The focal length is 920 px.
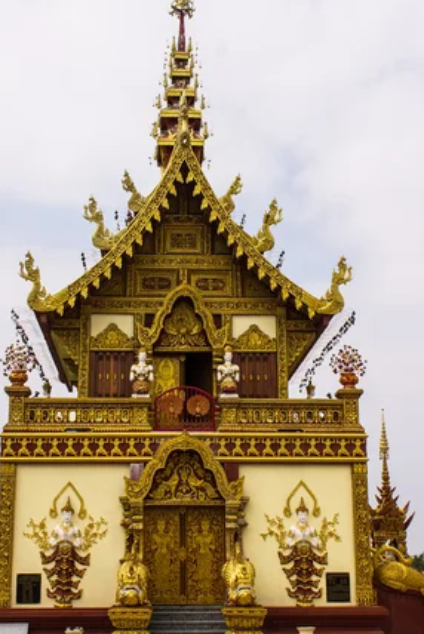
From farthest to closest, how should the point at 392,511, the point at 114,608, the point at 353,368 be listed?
the point at 392,511, the point at 353,368, the point at 114,608

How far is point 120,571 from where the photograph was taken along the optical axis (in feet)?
50.3

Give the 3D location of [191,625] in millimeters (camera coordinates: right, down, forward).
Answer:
(-342, 5273, 15635)

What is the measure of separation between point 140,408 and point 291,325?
393 centimetres

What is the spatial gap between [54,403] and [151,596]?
13.0 feet

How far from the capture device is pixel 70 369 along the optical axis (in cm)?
2068

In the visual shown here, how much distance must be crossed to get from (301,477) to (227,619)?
3182 mm

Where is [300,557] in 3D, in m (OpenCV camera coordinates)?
(1.57, 4.30, 16.40)

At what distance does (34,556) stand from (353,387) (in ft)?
21.9

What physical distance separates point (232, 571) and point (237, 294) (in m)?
6.16

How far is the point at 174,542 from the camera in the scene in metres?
16.7

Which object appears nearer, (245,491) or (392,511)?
(245,491)

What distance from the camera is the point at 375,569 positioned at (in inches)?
673

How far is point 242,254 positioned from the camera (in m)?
18.8

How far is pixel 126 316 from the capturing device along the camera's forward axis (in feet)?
62.5

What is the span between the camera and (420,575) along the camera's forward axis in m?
17.0

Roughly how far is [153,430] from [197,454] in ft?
4.10

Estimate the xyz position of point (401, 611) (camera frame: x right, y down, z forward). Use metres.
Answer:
(3.45, 5.38, 16.79)

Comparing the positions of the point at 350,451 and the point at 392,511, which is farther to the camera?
the point at 392,511

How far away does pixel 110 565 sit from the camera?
1631cm

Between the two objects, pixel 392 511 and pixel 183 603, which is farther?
pixel 392 511

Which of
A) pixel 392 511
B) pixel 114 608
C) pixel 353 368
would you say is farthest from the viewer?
pixel 392 511

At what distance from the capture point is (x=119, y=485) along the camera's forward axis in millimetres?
16728
